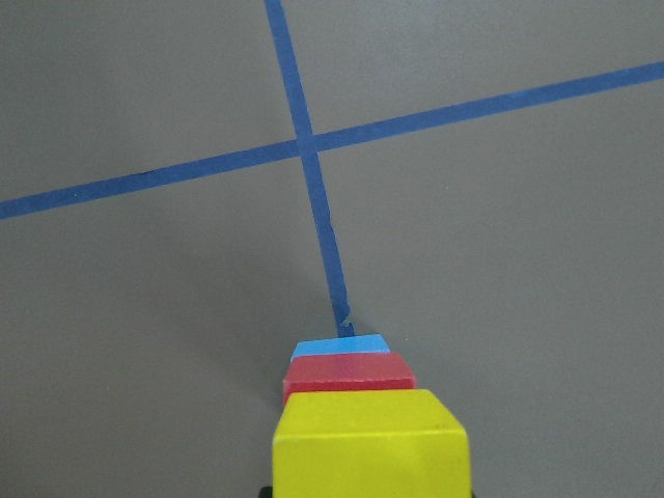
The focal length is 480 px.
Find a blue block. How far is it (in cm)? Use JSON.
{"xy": [371, 342], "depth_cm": 25.2}
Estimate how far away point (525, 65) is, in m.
0.280
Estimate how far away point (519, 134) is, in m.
0.279
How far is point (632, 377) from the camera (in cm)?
27.7
